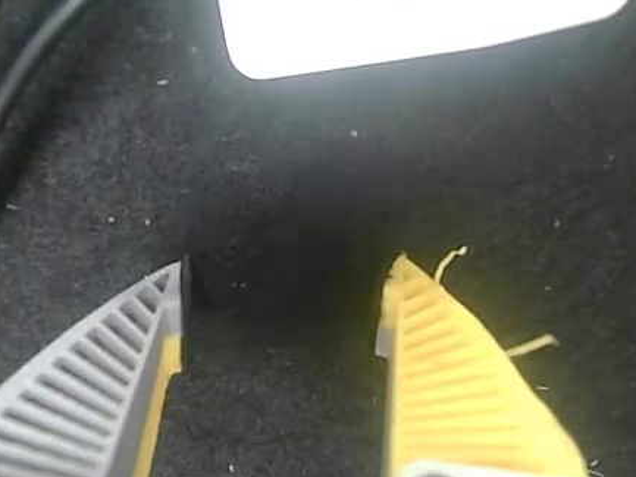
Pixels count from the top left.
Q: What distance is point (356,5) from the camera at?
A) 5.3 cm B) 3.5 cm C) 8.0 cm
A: C
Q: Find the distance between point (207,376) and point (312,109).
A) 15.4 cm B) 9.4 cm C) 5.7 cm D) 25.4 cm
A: C
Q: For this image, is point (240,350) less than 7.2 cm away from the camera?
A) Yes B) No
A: B
